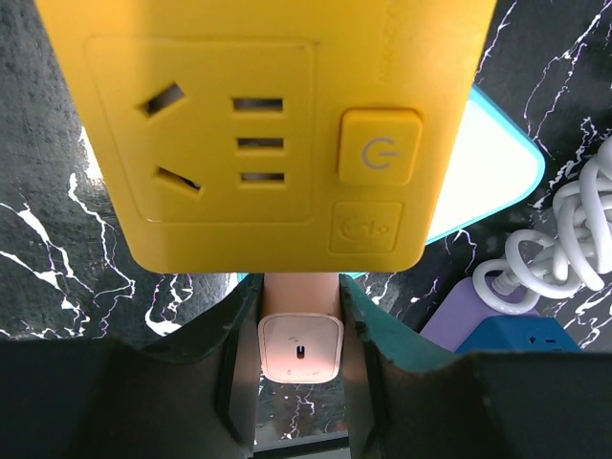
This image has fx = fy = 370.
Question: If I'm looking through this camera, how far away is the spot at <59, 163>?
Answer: 14.1 cm

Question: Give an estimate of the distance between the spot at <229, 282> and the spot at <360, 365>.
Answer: 12.3 cm

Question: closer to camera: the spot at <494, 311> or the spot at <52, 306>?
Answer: The spot at <52, 306>

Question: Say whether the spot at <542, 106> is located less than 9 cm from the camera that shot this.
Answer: No

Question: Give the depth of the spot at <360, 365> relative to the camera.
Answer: 9.3 cm

